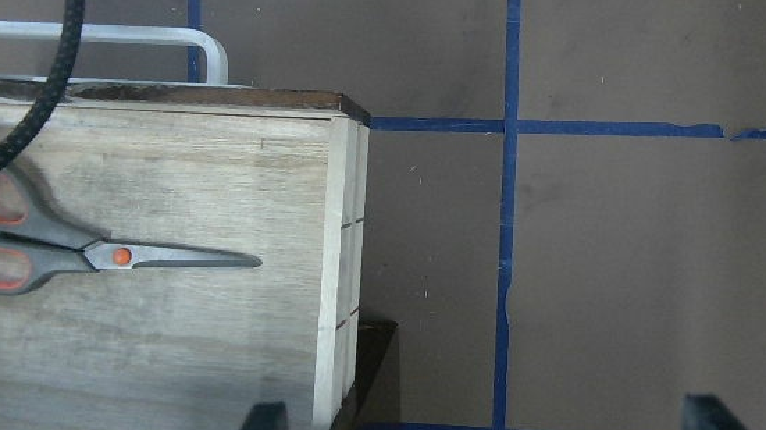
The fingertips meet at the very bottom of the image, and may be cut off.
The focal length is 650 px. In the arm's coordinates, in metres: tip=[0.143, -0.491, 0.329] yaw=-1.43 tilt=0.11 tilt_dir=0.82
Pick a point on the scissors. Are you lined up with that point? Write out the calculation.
Scissors: at (32, 245)
Going straight down, the gripper lands at: (484, 246)
Gap right in the image: about -0.266 m
Gap up in the image: about 0.020 m
Image right, in the arm's axes = (cos(yaw), sin(yaw)) = (cos(-1.43), sin(-1.43)) = (0.140, -0.990)
Image up, in the arm's axes = (-sin(yaw), cos(yaw)) = (0.990, 0.140)
Move = gap right * image right + gap up * image up = -0.266 * (0.140, -0.990) + 0.020 * (0.990, 0.140) = (-0.017, 0.266) m
Target = tip + move = (0.143, -0.491) + (-0.017, 0.266) = (0.126, -0.225) m
Distance to move = sqrt((-0.017)^2 + 0.266^2) = 0.267 m
Lined up (within 0.02 m)? 0.267 >= 0.02, so no
